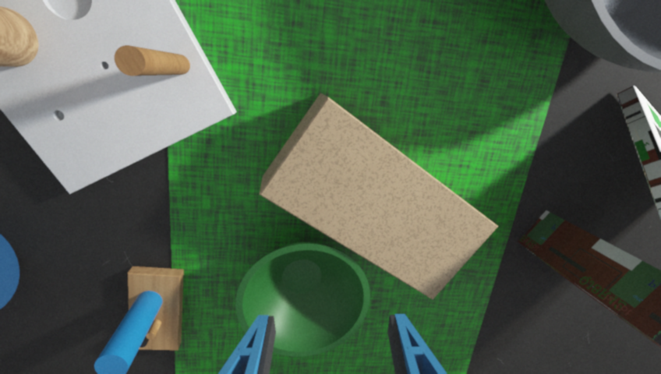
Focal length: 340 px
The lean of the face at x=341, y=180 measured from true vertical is 90°.
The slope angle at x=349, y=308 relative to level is 57°.
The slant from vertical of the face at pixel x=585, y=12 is 1°.
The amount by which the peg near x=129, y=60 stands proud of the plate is 6.8 cm.
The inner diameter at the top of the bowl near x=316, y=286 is 8.3 cm.
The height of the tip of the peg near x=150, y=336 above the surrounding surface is 1.4 cm.
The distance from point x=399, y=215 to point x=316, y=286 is 9.7 cm.
